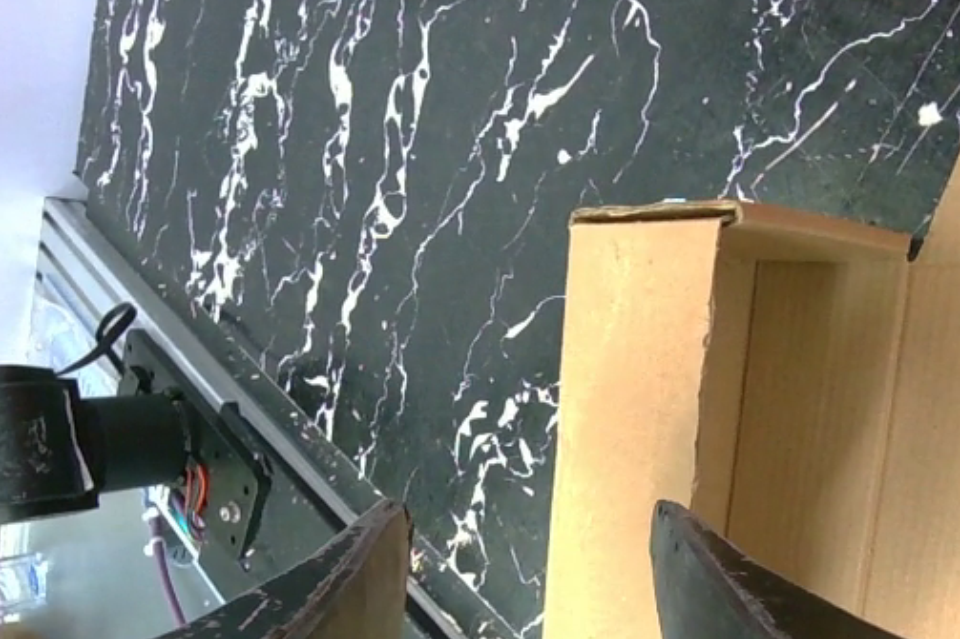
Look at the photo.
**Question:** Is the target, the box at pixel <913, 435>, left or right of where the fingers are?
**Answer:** right

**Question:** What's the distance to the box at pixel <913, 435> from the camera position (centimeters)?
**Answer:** 23.0 cm

